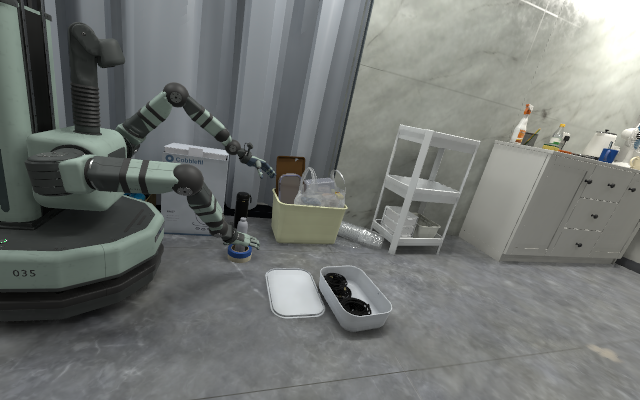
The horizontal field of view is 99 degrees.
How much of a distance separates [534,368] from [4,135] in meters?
1.85

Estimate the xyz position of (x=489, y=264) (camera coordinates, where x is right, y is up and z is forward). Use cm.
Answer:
(115.1, -43.8, 184.8)

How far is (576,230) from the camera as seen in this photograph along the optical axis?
6.603 ft

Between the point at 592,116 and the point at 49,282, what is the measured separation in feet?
11.24

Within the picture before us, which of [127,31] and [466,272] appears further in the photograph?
[466,272]

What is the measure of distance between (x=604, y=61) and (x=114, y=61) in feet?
10.14

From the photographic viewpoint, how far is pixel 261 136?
1627 mm

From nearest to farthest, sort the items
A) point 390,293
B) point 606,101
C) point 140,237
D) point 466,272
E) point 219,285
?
point 140,237, point 219,285, point 390,293, point 466,272, point 606,101

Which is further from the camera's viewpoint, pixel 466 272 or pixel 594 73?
pixel 594 73

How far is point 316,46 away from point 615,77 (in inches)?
95.99

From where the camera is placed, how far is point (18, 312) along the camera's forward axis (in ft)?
2.46

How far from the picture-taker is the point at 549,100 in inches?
80.27

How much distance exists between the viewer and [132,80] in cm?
136.9

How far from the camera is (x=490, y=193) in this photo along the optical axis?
202.7cm

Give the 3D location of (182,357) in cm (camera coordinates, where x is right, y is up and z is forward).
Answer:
(-39.8, -45.6, 78.9)

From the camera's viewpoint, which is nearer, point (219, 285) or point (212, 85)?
point (219, 285)

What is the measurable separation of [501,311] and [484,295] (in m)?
0.12

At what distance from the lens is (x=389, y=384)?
84.0cm

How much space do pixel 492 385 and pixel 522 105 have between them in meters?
1.92

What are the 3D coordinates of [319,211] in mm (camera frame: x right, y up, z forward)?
(-3, -64, 1520)

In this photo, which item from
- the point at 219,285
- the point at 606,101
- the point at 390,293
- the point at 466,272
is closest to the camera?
the point at 219,285

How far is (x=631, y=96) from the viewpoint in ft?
7.42

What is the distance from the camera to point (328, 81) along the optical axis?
1740 millimetres
